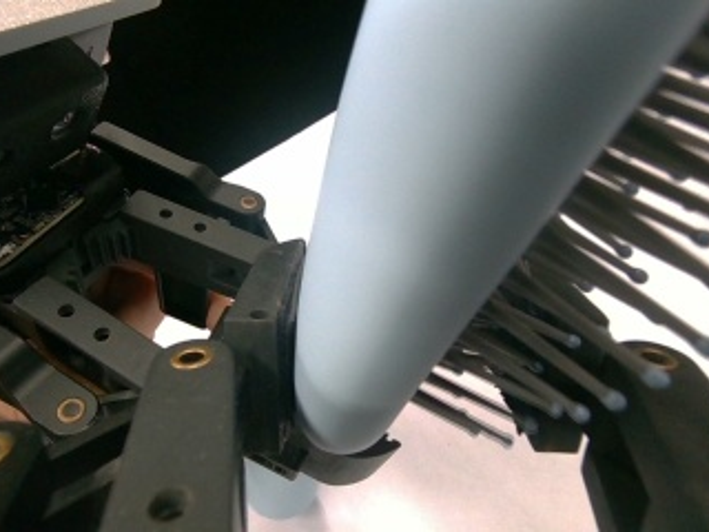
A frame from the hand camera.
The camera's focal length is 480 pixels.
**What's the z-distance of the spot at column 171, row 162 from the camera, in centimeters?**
Roughly 14.0 cm.

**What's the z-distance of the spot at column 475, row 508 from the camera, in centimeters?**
Roughly 17.5 cm.

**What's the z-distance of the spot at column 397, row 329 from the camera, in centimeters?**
Roughly 6.4 cm.

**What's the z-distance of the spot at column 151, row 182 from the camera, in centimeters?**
Roughly 14.2 cm.

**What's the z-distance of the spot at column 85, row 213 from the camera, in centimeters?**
Roughly 12.2 cm.

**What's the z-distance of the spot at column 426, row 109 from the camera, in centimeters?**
Roughly 4.6 cm.

